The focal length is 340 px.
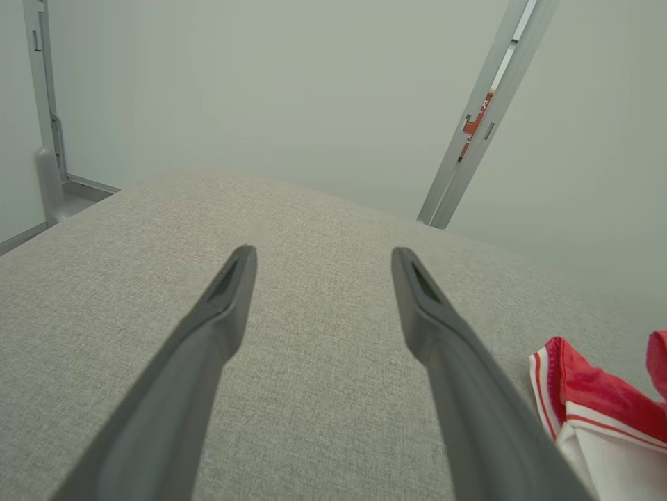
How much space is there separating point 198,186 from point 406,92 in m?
0.50

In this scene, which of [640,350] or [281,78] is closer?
[640,350]

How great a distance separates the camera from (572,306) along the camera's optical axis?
1.361 feet

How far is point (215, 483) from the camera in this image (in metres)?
0.18

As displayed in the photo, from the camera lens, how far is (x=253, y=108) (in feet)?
2.54

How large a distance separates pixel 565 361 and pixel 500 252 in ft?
0.85

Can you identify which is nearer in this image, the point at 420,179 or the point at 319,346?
the point at 319,346

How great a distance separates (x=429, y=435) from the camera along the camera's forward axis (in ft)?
0.76

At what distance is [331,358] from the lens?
26.0 centimetres

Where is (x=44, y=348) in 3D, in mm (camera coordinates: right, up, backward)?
(-190, -65, -208)

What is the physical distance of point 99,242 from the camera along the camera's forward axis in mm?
305

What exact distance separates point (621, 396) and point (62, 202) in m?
0.97

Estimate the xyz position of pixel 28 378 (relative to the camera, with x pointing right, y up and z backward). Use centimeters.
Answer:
(-18.7, -7.9, -19.2)

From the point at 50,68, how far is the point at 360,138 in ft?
2.62

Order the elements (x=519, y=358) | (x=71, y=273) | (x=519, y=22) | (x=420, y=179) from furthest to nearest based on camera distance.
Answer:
(x=420, y=179) > (x=519, y=22) > (x=519, y=358) > (x=71, y=273)

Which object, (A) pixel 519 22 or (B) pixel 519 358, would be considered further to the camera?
(A) pixel 519 22

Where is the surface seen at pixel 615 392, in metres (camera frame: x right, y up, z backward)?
(0.203, -0.102, -0.251)

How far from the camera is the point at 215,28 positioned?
0.70m

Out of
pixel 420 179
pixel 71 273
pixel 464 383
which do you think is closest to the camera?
pixel 464 383

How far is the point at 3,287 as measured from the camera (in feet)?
0.79

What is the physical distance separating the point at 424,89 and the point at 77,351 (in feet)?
2.42

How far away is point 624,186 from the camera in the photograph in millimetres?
748

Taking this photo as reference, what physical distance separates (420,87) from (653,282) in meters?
0.74
